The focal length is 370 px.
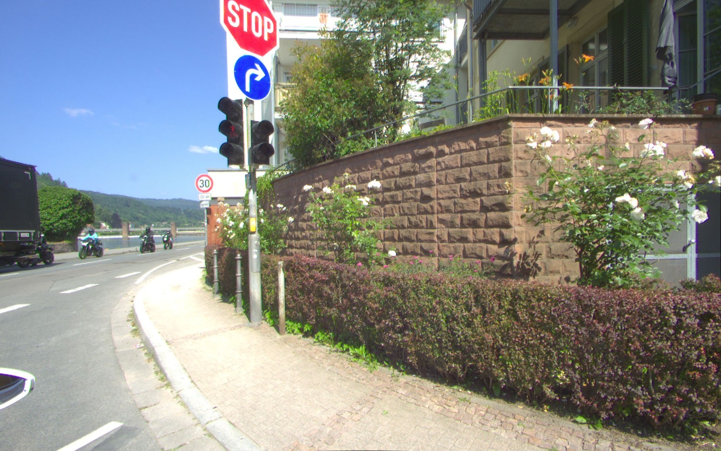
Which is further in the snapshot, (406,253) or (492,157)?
(406,253)

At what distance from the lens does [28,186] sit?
1442 cm

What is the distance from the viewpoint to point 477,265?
4.42m

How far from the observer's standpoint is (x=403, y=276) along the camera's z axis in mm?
4119

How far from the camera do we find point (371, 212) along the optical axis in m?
5.28

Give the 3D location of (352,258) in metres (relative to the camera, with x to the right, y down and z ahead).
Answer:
(-0.12, 0.36, 5.22)

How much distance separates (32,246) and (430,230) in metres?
17.0

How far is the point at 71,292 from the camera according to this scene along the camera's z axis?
8650 mm

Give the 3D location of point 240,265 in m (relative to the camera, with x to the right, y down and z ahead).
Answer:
(-1.91, 0.51, 5.82)

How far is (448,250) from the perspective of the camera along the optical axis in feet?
15.6

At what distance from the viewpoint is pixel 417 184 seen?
16.8 feet

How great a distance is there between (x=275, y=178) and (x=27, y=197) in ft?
38.3

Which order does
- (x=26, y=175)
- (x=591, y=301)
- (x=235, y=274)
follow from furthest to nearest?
(x=26, y=175)
(x=235, y=274)
(x=591, y=301)

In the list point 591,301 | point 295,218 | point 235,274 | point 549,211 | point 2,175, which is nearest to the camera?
point 549,211

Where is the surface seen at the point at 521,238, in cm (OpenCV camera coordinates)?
(179, 7, 412)

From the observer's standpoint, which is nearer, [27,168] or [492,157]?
[492,157]

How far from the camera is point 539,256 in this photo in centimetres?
416

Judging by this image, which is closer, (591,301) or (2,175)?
(591,301)

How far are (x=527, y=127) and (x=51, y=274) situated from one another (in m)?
14.9

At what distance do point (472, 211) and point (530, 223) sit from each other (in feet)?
3.58

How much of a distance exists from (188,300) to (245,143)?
138 inches

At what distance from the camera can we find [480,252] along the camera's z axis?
444cm

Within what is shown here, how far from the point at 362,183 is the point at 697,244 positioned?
4.30m
